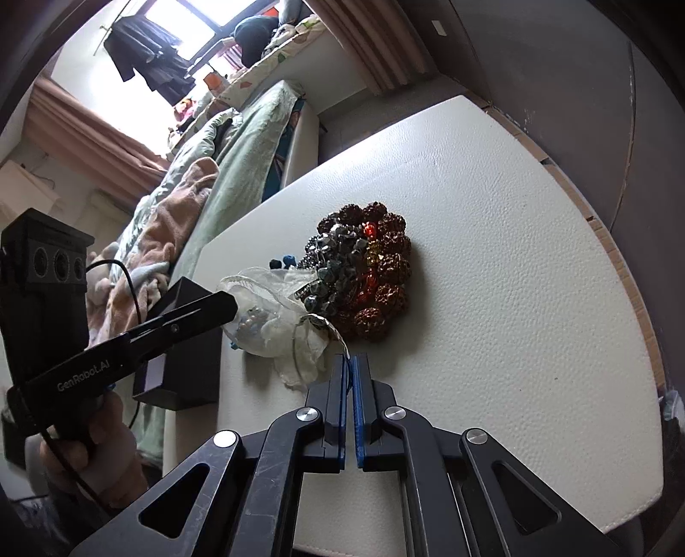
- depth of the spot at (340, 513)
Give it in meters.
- 0.109 meters
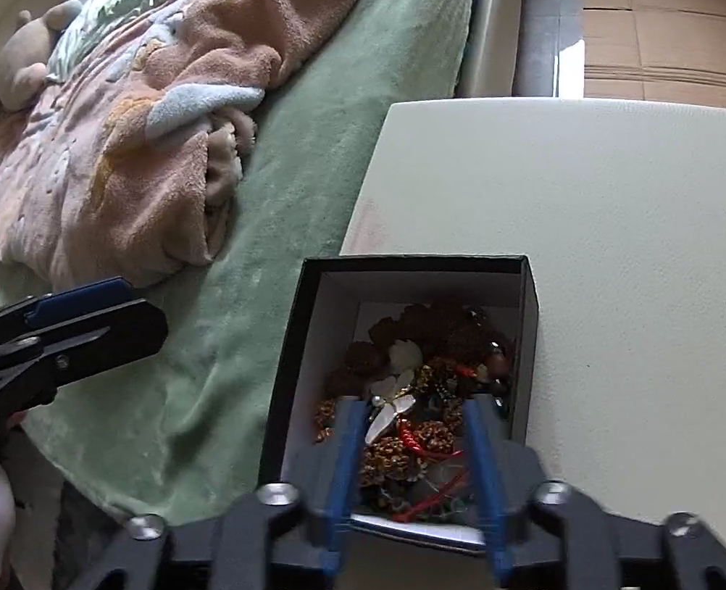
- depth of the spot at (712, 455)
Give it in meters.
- 0.146 meters
